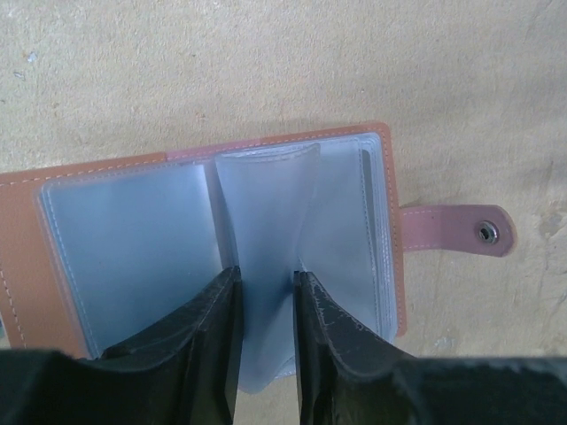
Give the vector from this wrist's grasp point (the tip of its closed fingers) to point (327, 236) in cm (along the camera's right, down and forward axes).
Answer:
(2.3, -1.6, 0.5)

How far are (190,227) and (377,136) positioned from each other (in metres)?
0.086

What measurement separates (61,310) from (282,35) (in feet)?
0.435

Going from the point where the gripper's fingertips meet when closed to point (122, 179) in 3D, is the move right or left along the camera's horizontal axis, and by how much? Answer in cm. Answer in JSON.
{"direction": "left", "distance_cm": 4.9}

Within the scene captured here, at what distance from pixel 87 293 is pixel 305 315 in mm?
79

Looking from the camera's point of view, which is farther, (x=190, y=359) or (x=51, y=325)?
(x=51, y=325)

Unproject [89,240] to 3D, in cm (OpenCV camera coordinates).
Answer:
(-6.5, 0.9, 12.8)

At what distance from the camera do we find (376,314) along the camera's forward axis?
0.165m

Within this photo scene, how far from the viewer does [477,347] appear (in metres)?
0.205

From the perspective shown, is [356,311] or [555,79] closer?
[356,311]

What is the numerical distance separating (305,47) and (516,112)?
0.372 feet

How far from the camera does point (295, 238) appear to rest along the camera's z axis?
148 mm

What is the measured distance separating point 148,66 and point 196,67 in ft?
0.059

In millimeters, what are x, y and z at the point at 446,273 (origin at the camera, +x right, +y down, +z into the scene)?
(83, 31, 193)

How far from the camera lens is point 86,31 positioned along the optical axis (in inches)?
5.57

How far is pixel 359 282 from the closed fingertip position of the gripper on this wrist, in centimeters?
4.0

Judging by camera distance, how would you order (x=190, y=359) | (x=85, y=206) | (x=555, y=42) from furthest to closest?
1. (x=555, y=42)
2. (x=85, y=206)
3. (x=190, y=359)

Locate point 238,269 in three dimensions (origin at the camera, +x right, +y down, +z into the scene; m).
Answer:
(-0.016, 0.021, 0.141)

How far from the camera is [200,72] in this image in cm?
15.3

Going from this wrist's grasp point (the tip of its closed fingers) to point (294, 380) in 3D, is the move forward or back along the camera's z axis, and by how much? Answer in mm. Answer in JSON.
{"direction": "forward", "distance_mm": 34}

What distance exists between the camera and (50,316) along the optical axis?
0.127m

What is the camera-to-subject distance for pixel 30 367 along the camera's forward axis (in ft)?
0.106

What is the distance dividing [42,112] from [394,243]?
0.507ft

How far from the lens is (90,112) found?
146mm

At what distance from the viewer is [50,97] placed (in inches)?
5.59

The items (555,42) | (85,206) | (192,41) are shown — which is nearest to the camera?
(85,206)
